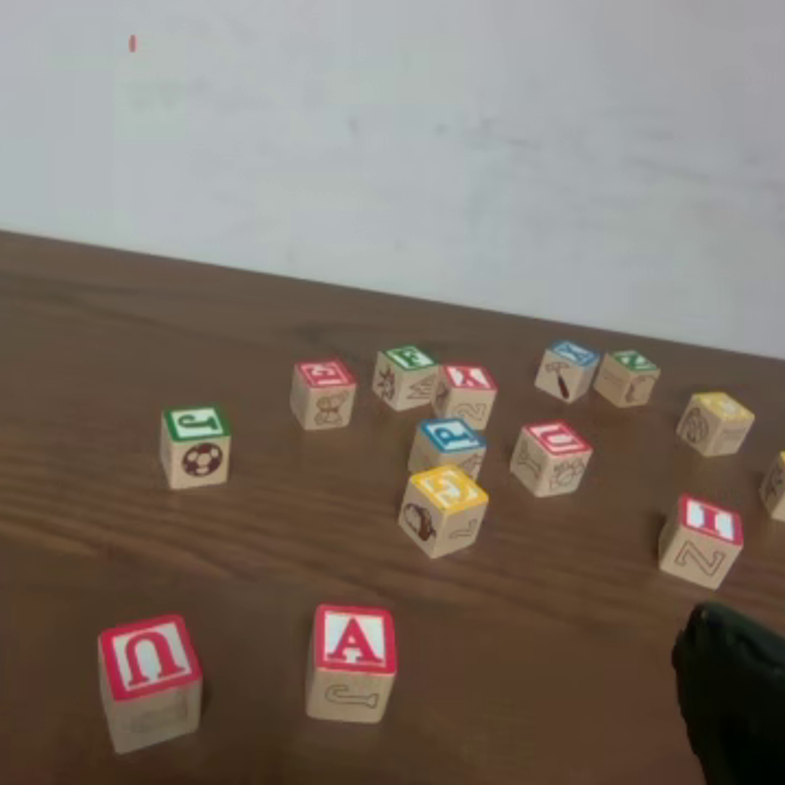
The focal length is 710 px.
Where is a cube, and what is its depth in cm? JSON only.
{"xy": [443, 500], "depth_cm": 34.2}
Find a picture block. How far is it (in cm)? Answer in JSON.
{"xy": [550, 461], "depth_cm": 39.1}
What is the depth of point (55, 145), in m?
0.585
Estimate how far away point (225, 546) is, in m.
0.338
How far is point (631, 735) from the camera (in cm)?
28.1
